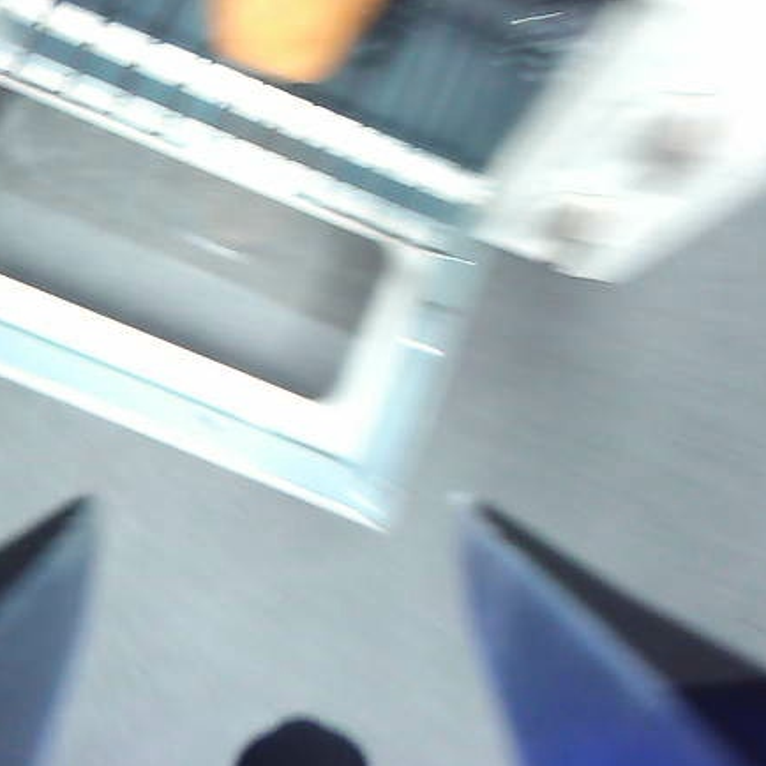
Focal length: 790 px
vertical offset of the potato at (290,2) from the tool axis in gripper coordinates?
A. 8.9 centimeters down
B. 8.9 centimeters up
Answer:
B.
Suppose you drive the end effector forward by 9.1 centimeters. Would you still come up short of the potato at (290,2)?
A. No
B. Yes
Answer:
B.
